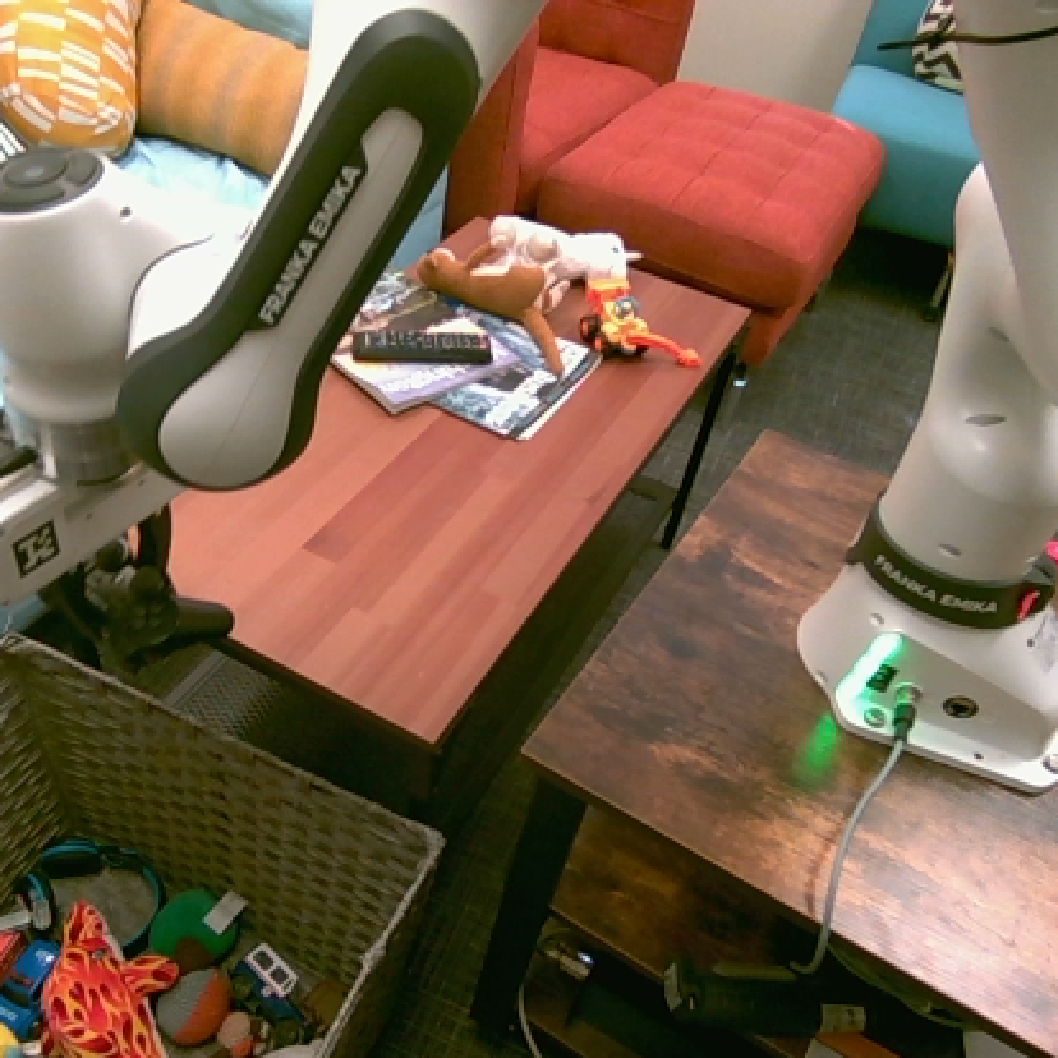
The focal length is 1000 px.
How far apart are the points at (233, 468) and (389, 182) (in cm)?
16.3
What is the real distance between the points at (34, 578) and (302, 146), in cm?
34.0
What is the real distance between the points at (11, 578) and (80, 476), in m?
0.082
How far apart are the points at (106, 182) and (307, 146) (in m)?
0.135
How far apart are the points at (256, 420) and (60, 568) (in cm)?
23.5
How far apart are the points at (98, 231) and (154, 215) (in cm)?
3.3
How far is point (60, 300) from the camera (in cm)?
52.8
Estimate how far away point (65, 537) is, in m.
0.654
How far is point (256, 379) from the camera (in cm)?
49.6
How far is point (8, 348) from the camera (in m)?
0.552
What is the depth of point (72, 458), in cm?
60.5
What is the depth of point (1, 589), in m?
0.632
